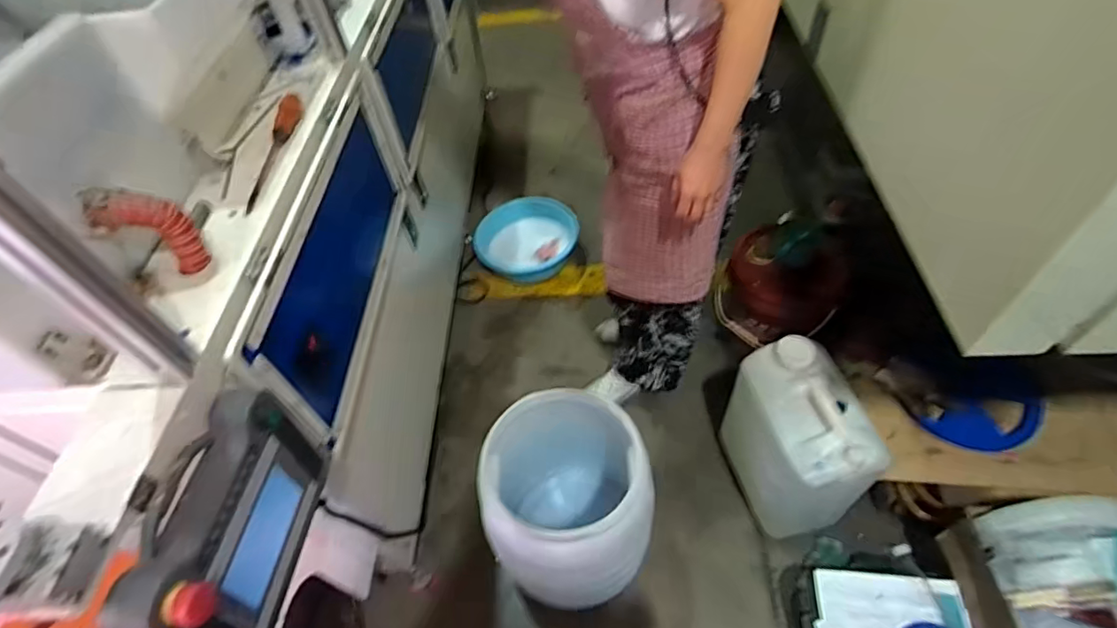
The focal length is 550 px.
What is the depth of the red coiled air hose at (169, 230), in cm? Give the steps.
Edges: (84, 192), (211, 257)
True span ≈ 19.4 cm
Apparent span = √((211 − 84)² + (257 − 192)²) = 143 px
Distance from the camera = focal length × true span ÷ apparent span = 550 × 19.4 ÷ 143 = 74.6 cm
